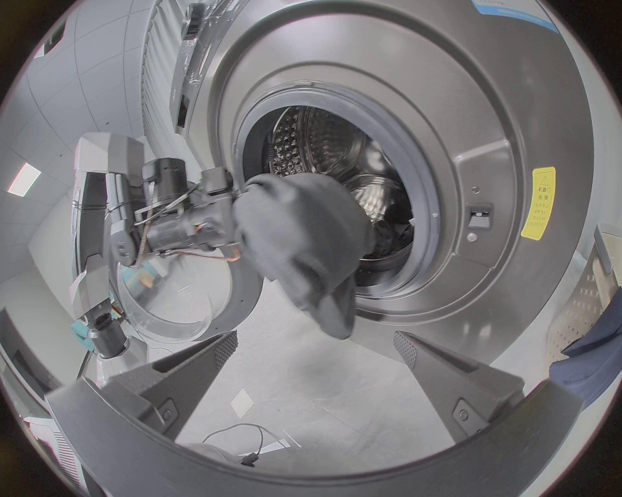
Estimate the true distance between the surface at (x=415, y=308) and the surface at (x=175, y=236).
331 millimetres
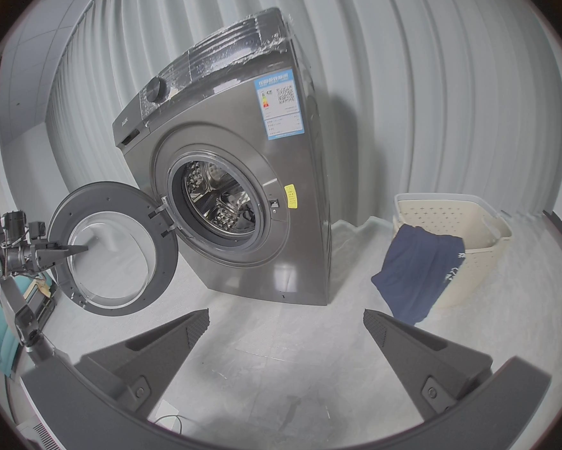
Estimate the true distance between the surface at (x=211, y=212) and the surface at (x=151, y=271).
376 millimetres
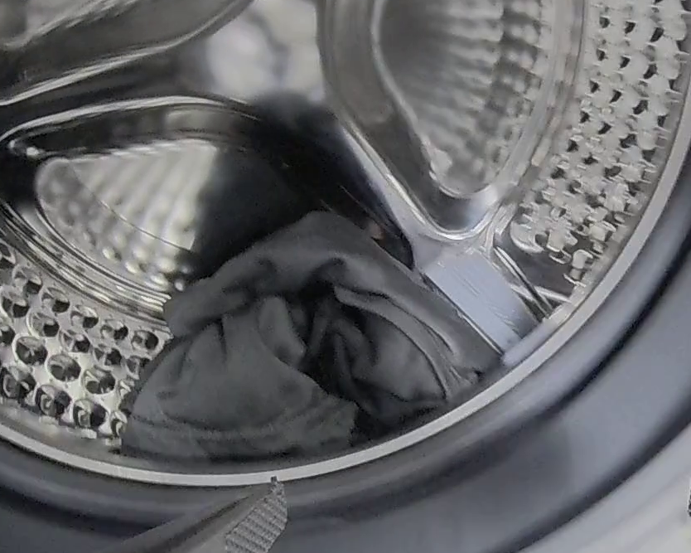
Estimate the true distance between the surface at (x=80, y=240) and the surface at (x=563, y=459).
370 millimetres
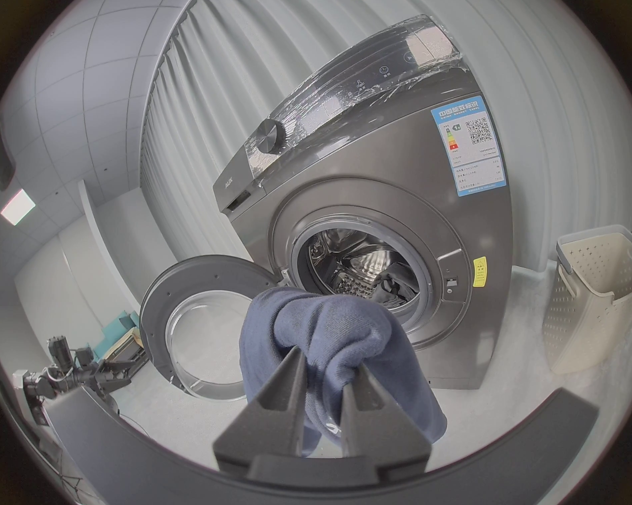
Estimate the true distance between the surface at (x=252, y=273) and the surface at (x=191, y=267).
150 millimetres
